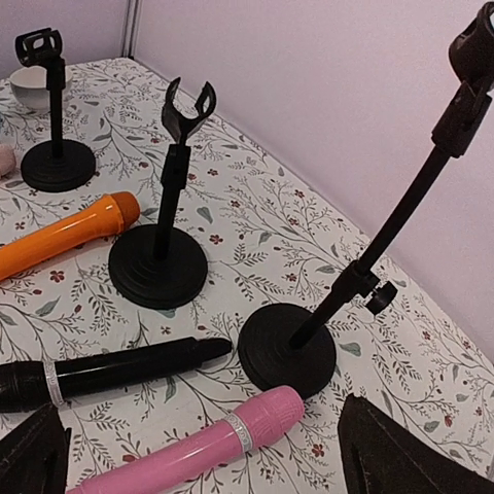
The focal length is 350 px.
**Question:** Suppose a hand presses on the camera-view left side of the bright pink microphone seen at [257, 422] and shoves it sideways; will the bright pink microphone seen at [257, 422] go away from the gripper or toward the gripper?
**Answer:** Away from the gripper.

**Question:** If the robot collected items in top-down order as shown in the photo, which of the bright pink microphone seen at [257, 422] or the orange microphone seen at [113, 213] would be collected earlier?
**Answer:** The orange microphone.

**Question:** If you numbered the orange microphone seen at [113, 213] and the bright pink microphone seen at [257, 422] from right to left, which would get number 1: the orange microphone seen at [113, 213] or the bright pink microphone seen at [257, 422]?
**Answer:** The bright pink microphone.

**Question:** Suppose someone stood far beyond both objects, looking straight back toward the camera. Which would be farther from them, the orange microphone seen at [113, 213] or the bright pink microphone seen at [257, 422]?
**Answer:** The bright pink microphone.

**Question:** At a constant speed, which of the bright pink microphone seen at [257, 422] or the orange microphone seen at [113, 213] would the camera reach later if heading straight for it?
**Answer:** The orange microphone.

